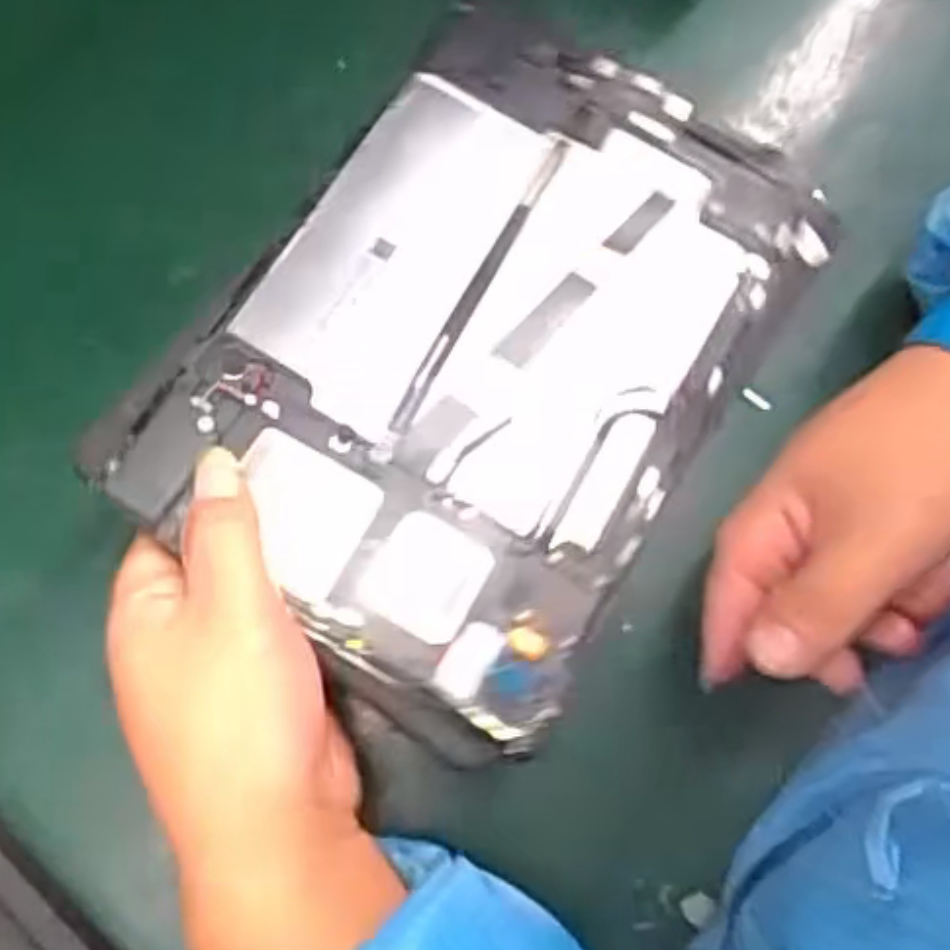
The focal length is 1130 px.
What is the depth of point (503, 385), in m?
0.36
